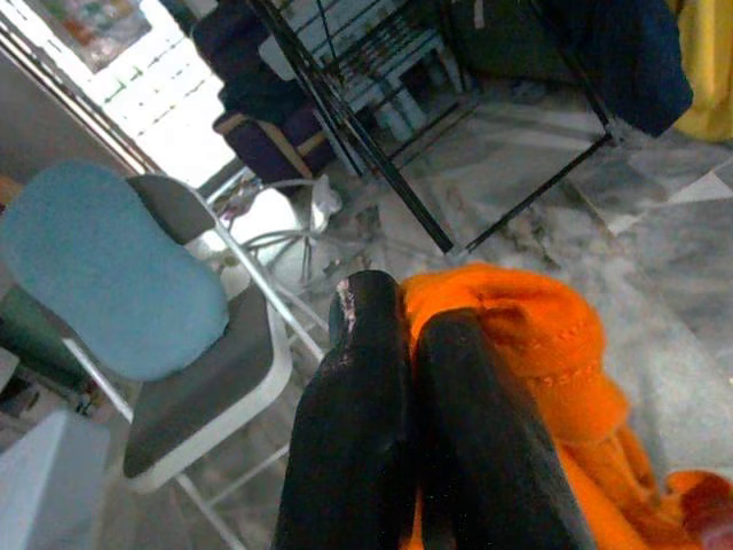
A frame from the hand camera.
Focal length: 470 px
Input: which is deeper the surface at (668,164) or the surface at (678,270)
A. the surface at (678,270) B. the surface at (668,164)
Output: B
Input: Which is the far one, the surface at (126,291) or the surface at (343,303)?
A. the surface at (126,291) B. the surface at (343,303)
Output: A
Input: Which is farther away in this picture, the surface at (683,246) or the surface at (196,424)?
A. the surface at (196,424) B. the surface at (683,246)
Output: B
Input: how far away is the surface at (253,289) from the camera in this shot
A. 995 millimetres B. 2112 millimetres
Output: A
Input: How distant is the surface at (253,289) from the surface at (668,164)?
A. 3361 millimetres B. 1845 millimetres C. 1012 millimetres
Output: C
